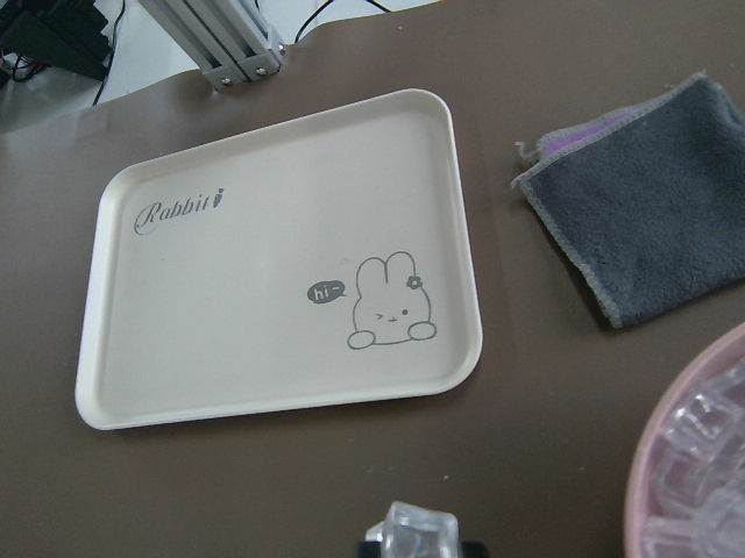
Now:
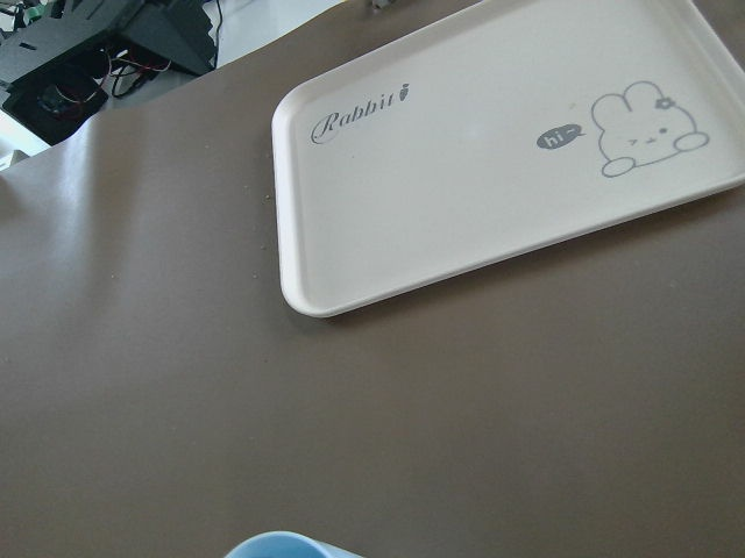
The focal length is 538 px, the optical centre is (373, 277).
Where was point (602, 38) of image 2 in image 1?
[388, 191]
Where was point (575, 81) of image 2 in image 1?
[354, 233]
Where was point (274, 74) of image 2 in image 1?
[116, 140]
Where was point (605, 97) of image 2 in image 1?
[372, 259]
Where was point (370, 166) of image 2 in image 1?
[173, 276]
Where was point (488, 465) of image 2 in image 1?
out of view
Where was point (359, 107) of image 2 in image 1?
[178, 203]
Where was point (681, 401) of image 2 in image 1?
out of view
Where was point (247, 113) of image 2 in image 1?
[86, 179]
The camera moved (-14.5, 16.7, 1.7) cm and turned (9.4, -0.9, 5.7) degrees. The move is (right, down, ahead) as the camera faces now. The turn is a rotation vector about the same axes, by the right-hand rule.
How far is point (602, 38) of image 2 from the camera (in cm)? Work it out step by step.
Same point in image 1: (388, 191)
Lens distortion: small
Without the rotation = (388, 191) rotated by (-9.4, 0.9, -5.7) degrees = (392, 278)
Parallax in y = 278 - 38 = 240 px
Pixels from centre = 278 - 277 = 1 px
Depth = (focal length * move down - pixels from centre * move ahead) / parallax = (538 * 16.7 - 1 * 1.7) / 240 = (8984.6 - 1.7) / 240 = 8982.9 / 240 = 37.4 cm
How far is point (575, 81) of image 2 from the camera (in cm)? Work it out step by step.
Same point in image 1: (354, 233)
Lens distortion: small
Without the rotation = (354, 233) rotated by (-9.4, 0.9, -5.7) degrees = (363, 323)
Parallax in y = 323 - 81 = 242 px
Pixels from centre = 323 - 277 = 46 px
Depth = (focal length * move down - pixels from centre * move ahead) / parallax = (538 * 16.7 - 46 * 1.7) / 242 = (8984.6 - 78.2) / 242 = 8906.4 / 242 = 36.8 cm
